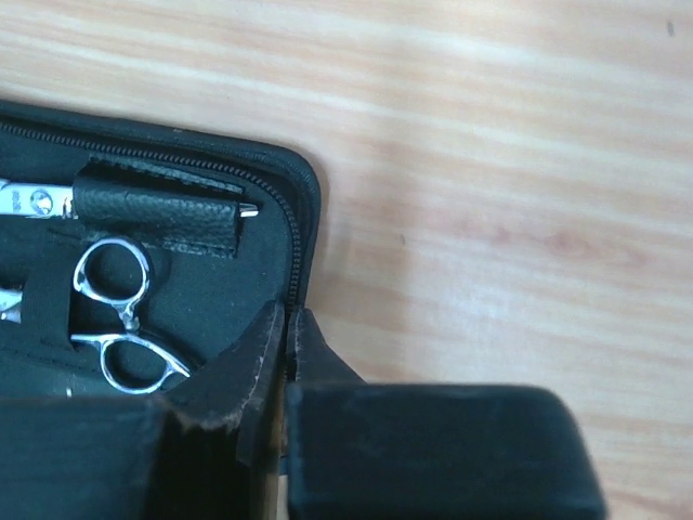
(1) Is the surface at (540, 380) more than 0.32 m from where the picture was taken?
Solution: Nope
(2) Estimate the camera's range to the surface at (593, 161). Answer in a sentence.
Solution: That's 0.138 m.
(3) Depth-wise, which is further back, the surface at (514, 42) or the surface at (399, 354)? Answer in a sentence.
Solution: The surface at (399, 354), it's more distant.
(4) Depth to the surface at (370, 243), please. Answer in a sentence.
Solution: It's 0.148 m away.
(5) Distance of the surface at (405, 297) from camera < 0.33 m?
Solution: Yep
